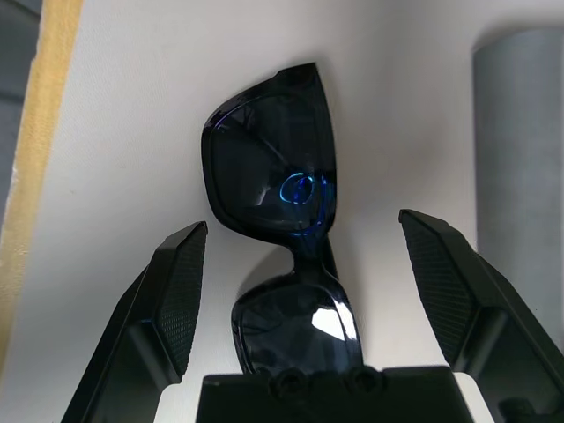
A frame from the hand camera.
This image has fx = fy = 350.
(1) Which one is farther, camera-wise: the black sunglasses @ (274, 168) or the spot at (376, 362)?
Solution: Probably the spot at (376, 362).
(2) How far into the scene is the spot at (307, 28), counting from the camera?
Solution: Close to 15.0 centimetres.
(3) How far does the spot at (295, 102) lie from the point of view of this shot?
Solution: That's 13.4 centimetres.
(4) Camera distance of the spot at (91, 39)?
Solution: Maybe 14.0 centimetres.
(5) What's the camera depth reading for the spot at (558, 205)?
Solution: Roughly 14.1 centimetres from the viewpoint.
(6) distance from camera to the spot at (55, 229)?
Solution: It's 14.5 centimetres away.
